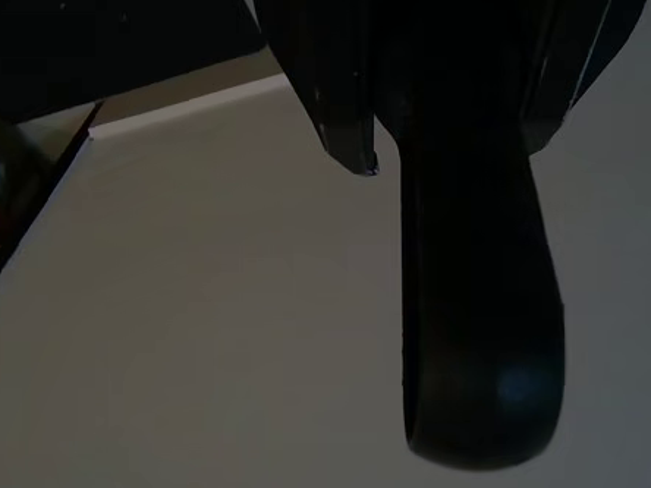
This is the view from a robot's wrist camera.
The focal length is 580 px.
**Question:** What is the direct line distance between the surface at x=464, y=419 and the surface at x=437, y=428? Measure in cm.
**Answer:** Around 0.3 cm.

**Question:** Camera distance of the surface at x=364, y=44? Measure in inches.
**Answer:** Around 2.8 in.

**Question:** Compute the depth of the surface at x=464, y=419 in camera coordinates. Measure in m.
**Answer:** Around 0.060 m.

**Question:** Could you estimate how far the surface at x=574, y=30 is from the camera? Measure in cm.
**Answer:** Around 6.6 cm.

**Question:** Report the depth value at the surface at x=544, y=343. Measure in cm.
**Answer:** Around 5.9 cm.

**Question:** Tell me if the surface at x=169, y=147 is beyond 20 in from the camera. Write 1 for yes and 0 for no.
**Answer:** 1

